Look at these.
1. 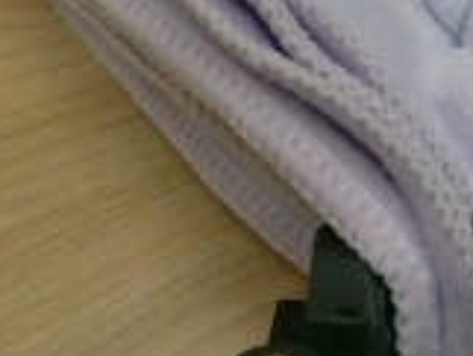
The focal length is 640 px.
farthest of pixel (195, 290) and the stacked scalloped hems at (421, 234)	Pixel (195, 290)
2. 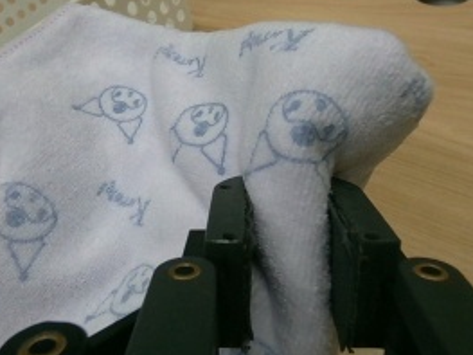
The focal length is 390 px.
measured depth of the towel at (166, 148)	12.3 cm
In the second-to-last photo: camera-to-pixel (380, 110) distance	8.9 cm
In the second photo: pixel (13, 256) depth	10.7 cm
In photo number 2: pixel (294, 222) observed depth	8.5 cm
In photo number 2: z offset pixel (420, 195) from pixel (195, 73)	6.8 cm
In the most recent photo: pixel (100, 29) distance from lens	17.0 cm
